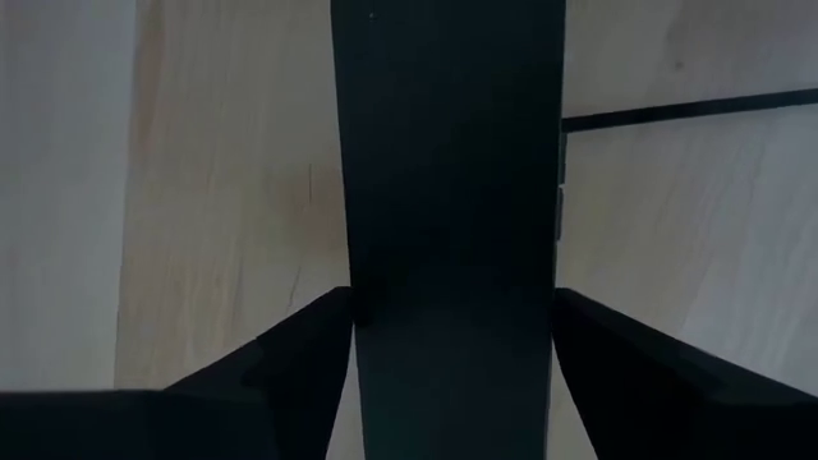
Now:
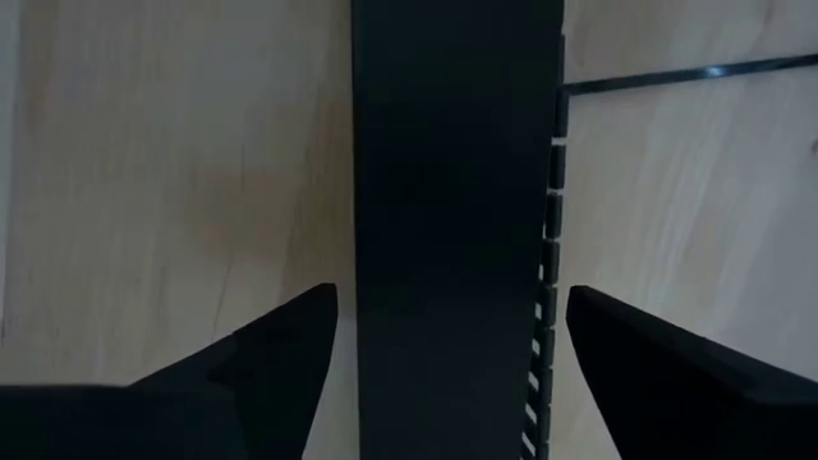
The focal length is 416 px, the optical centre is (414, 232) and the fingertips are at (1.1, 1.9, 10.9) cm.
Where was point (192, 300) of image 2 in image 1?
[264, 296]
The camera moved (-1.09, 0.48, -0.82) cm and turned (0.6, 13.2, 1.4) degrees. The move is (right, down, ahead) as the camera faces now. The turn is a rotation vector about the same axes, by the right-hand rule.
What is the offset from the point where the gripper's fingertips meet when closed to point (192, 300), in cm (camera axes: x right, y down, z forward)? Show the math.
Match in image 1: (264, 296)
Lens distortion: small
Corrected for the turn = (264, 296) rotated by (-0.6, -13.2, -1.4) degrees = (145, 314)
Disparity in x = 145 - 192 = -47 px
Pixels from centre = 145 - 414 = -269 px
Depth = (focal length * move right - pixels from centre * move ahead) / disparity = (416 * (-1.09) - (-269) * (-0.82)) / (-47) = (-453.44 - 220.58) / (-47) = -674.02 / (-47) = 14.3 cm
Right of the camera = (x - centre x) * depth / focal length = (192 - 414) * 14.3 / 416 = -7.6 cm
Down from the camera = (y - centre y) * depth / focal length = (300 - 232) * 14.3 / 416 = 2.3 cm
From the fingertips = (right, down, depth) - fingertips = (-7.6, 2.3, 14.3) - (1.1, 1.9, 10.9) = (-8.7, 0.4, 3.4) cm
If I closed now, would that point be between the fingertips? no
